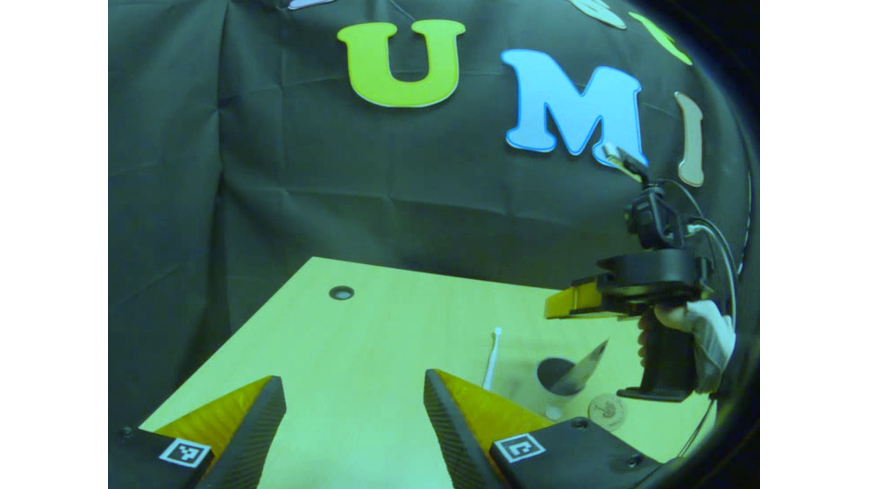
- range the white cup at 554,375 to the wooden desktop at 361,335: 35 centimetres
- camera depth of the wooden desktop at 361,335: 48 centimetres
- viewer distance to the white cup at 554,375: 36 centimetres
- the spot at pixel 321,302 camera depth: 55 centimetres
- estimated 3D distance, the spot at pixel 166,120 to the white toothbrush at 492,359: 106 centimetres
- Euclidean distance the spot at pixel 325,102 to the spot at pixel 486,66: 47 centimetres
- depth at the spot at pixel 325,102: 68 centimetres
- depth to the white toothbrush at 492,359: 47 centimetres
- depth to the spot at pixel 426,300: 62 centimetres
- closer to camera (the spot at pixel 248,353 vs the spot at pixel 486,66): the spot at pixel 248,353
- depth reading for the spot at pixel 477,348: 50 centimetres
